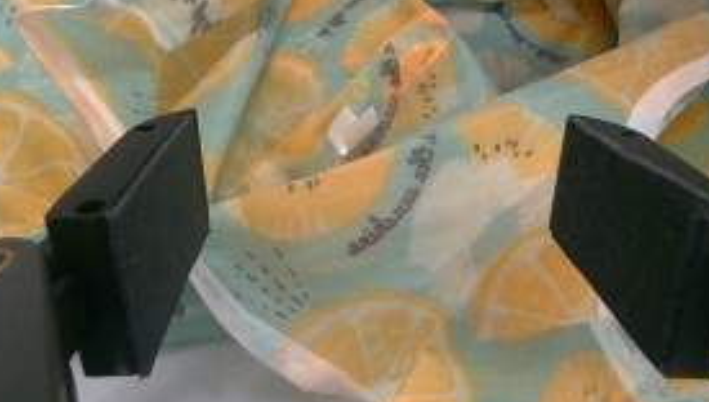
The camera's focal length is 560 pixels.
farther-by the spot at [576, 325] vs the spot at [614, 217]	64 mm
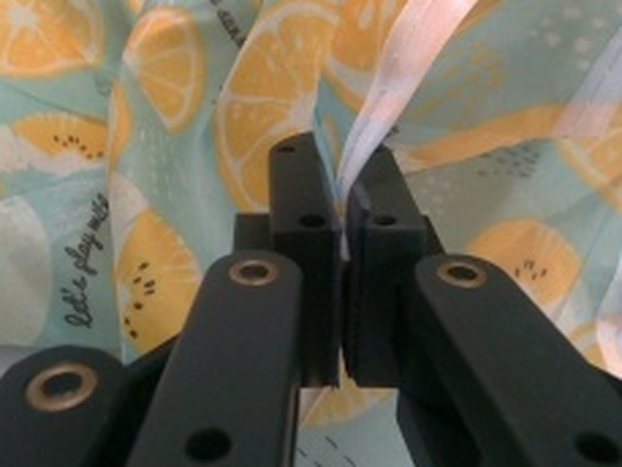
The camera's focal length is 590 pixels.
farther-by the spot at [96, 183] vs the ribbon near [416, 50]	53 mm
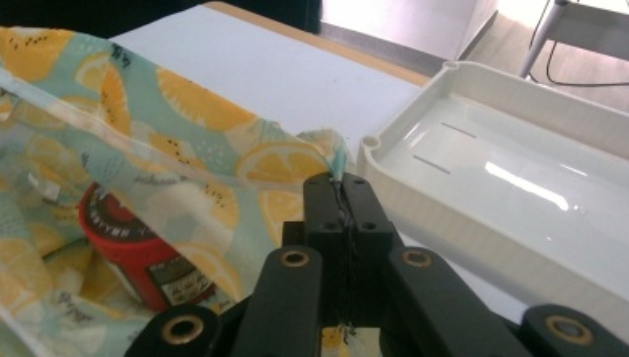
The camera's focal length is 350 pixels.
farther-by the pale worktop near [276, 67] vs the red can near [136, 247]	259 mm
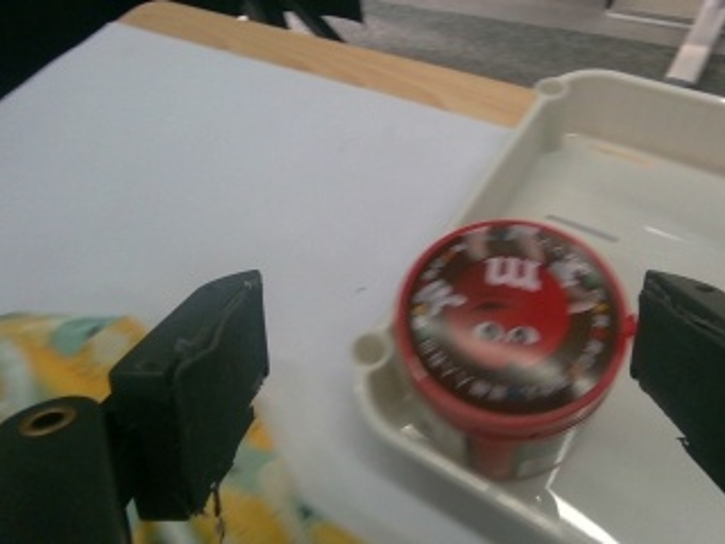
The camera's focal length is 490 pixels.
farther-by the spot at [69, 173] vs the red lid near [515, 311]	207 mm
